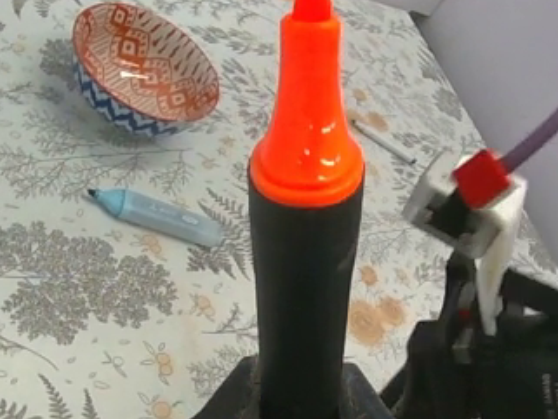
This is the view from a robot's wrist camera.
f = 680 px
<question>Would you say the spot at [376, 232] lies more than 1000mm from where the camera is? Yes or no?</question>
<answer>no</answer>
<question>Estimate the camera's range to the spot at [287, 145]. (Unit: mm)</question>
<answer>approx. 93mm</answer>
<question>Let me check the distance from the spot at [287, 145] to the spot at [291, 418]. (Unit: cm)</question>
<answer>approx. 4.8cm</answer>
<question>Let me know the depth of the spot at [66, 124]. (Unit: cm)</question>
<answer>approx. 52.9cm</answer>
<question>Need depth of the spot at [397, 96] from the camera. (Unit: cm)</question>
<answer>approx. 85.0cm</answer>
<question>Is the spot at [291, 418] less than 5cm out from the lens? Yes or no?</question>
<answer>no</answer>
